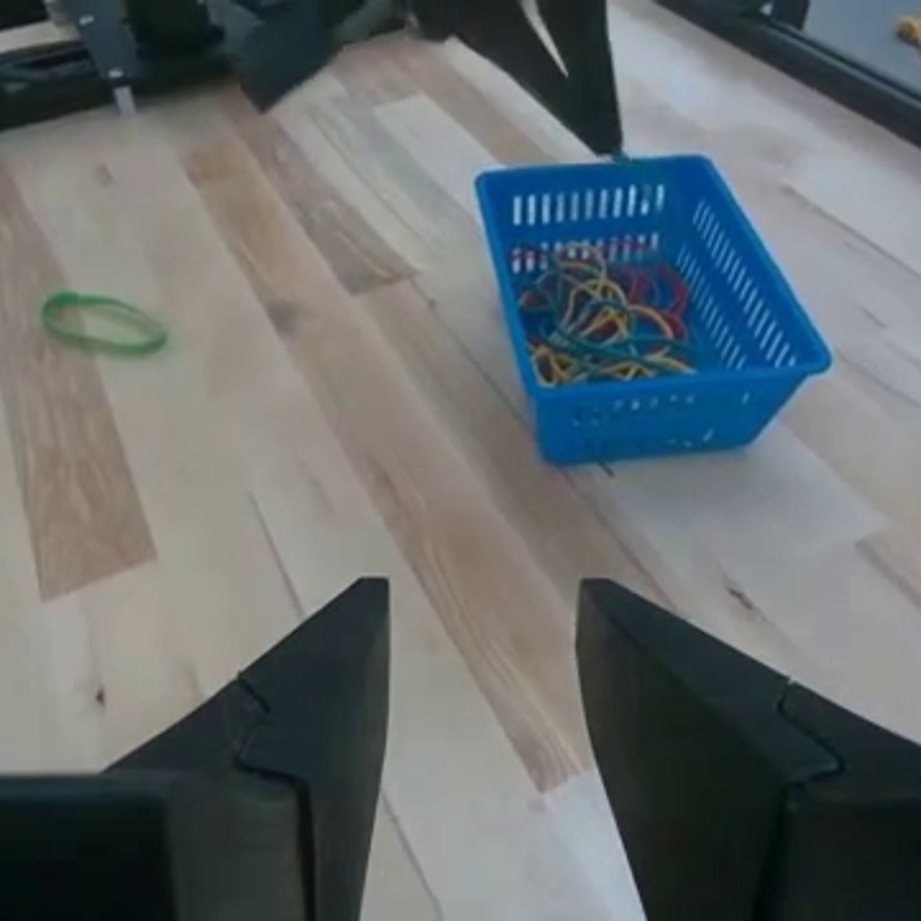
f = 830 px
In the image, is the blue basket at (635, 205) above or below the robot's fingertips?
Above
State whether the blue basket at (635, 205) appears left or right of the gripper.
Right
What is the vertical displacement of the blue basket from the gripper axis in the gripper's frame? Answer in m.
0.032 m up
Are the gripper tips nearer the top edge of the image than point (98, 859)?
Yes
